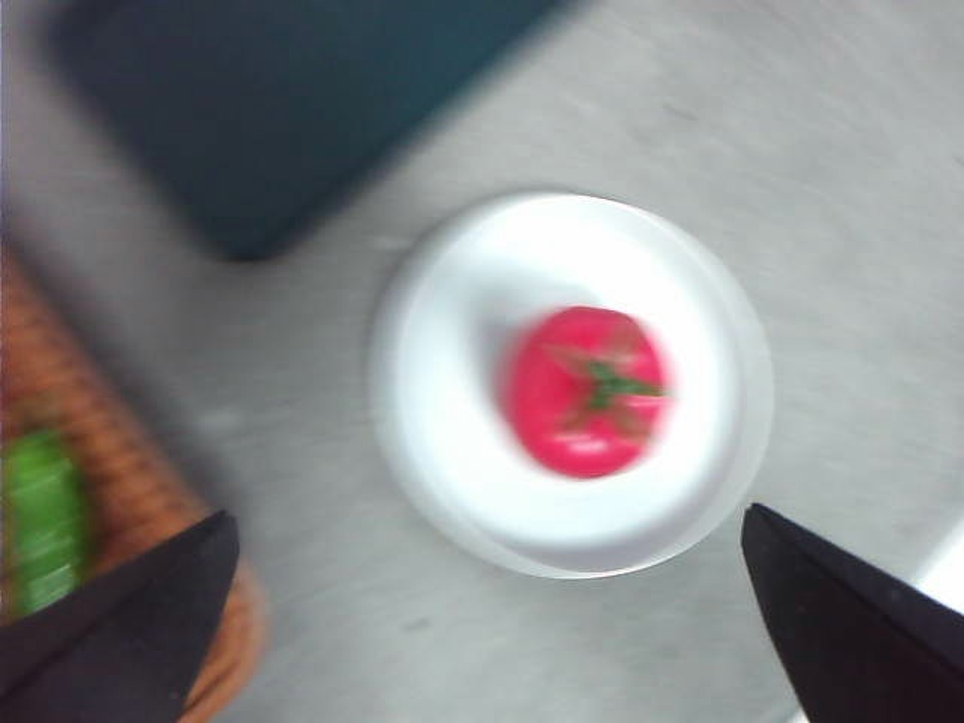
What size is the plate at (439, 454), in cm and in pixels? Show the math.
Real span ≈ 20.6 cm
Edge pixels: (369, 386), (773, 386)
Span in pixels = 773 − 369 = 404 px
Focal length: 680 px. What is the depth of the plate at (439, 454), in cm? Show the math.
Distance from the camera = focal length × real span ÷ span in pixels = 680 × 20.6 ÷ 404 = 34.7 cm
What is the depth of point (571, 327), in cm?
28.9
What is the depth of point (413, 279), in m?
0.33
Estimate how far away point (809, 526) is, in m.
0.35
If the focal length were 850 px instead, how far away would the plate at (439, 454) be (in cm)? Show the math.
Distance from the camera = focal length × real span ÷ span in pixels = 850 × 20.6 ÷ 404 = 43.3 cm
